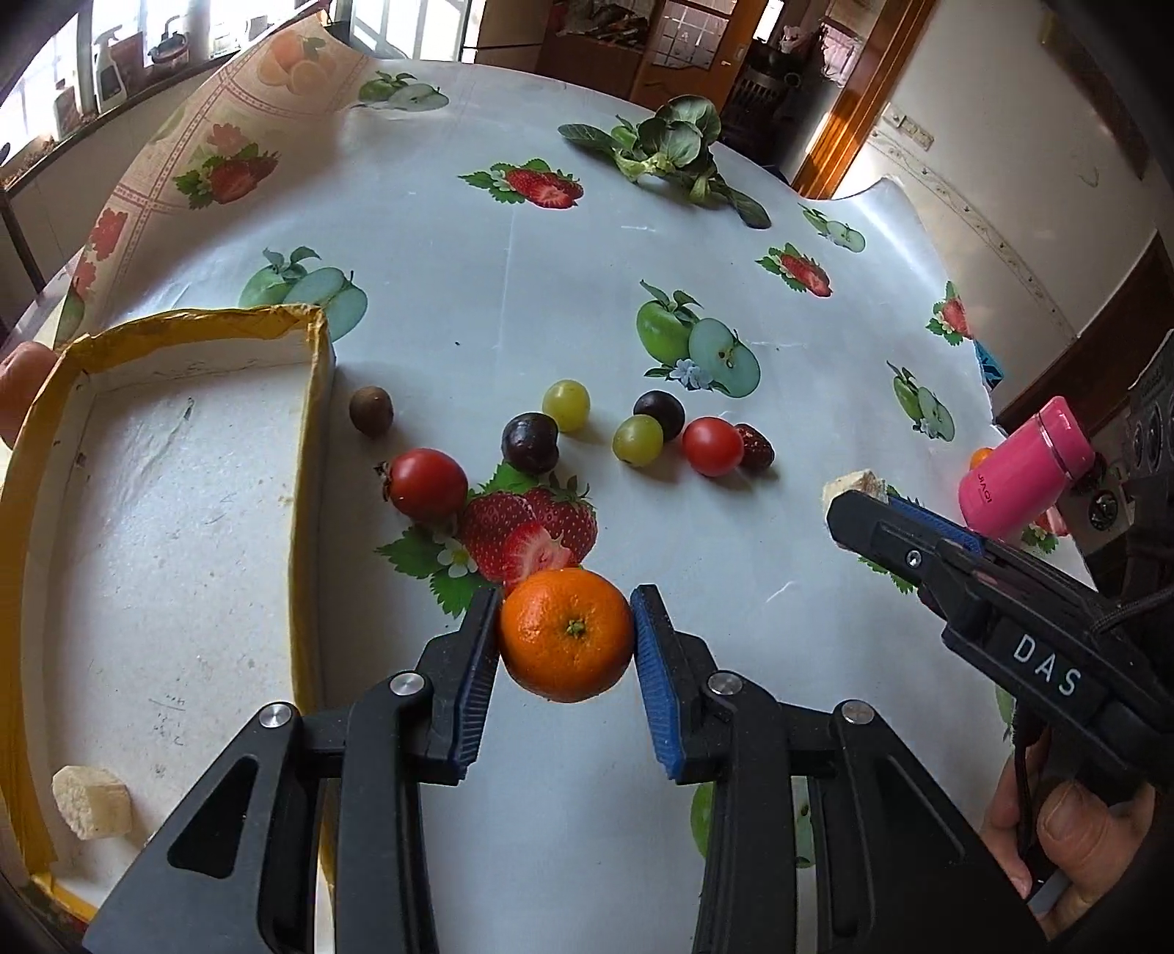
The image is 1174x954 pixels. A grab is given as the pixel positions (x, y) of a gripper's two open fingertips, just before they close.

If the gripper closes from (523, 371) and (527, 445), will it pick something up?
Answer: No

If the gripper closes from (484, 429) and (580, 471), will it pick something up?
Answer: Yes

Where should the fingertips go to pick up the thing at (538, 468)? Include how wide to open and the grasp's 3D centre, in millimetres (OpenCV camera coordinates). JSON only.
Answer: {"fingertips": [[478, 453], [576, 453]], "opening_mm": 46, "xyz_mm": [-17, -13, 207]}

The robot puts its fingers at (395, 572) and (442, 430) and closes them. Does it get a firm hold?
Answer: Yes

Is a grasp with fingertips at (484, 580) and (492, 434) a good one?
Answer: No

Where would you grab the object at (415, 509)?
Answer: [[370, 516], [479, 473]]

